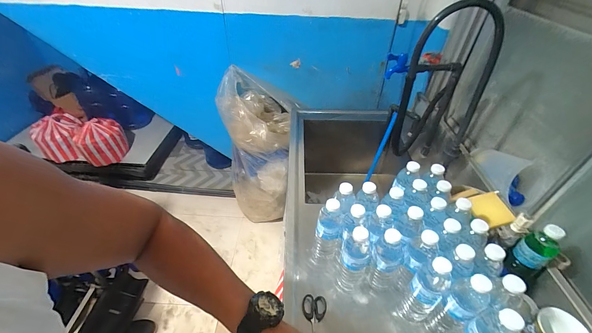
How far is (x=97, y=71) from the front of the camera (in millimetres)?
1418

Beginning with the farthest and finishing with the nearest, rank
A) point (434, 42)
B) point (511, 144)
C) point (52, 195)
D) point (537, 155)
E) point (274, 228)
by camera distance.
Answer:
1. point (274, 228)
2. point (434, 42)
3. point (511, 144)
4. point (537, 155)
5. point (52, 195)

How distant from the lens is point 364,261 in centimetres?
57.6

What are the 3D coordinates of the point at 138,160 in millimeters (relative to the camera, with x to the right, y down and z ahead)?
(-1204, -48, 2030)

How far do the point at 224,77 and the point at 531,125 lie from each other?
3.988 ft

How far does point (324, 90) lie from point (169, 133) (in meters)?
1.357

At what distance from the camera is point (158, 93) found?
1.517m

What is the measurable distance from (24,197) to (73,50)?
1.571 metres

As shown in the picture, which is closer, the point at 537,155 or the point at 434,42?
the point at 537,155

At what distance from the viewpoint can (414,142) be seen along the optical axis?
1060mm

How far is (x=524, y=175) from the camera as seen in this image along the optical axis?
0.773m

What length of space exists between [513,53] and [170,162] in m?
2.111

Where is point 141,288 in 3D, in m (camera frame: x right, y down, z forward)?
(-0.806, 0.635, 1.379)

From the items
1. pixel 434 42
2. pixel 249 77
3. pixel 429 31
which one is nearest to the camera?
pixel 429 31

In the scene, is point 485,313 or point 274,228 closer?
point 485,313

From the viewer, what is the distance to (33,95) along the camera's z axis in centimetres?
208.6

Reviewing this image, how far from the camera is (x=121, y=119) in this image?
6.881 feet

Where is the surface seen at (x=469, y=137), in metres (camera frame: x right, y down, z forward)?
(0.690, -0.115, 1.052)

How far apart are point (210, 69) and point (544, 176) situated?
4.672ft

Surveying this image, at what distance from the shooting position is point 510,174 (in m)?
0.728

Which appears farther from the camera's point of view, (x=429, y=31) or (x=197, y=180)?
(x=197, y=180)

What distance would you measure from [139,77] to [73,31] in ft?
1.175

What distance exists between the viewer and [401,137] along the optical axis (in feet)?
3.668
